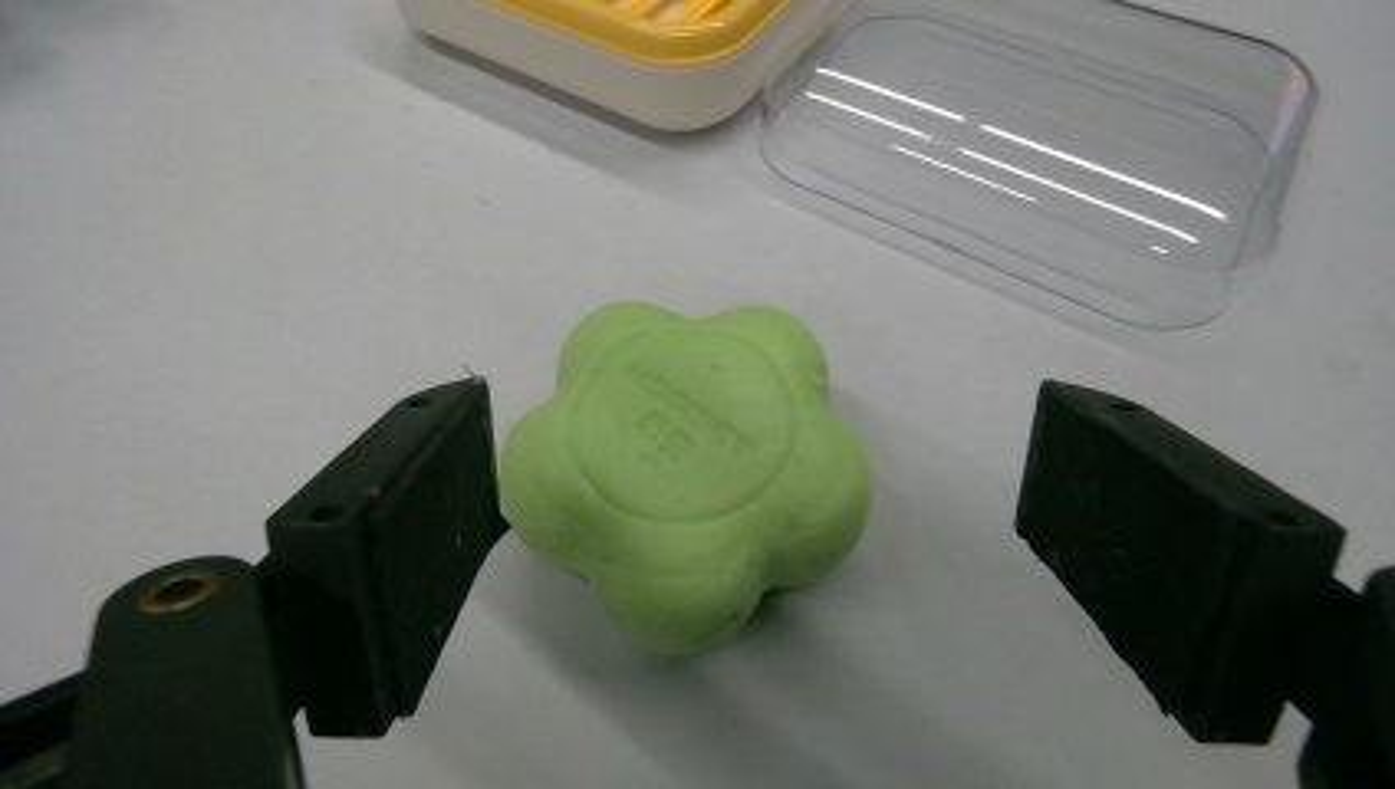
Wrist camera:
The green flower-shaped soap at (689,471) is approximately 6.3 cm in width.
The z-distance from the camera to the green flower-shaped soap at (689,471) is 11.5 cm.
